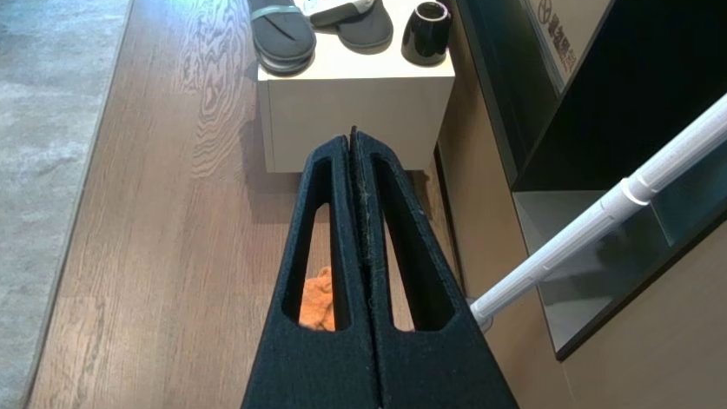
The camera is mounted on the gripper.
Q: Compute the depth of pixel [525, 243] in camera coordinates. Answer in cm. A rough figure will do. Answer in JSON.
A: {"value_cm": 93}
Q: Compute the depth of pixel [379, 30] in camera coordinates. Answer in cm. A rough figure will do. Answer in JSON.
A: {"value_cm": 111}
Q: Compute the depth of pixel [180, 135] in camera coordinates. Answer in cm. A rough figure will do. Answer in JSON.
A: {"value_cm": 146}
Q: Compute the depth of pixel [165, 2] in camera coordinates. Answer in cm. A rough figure will do. Answer in JSON.
A: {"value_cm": 177}
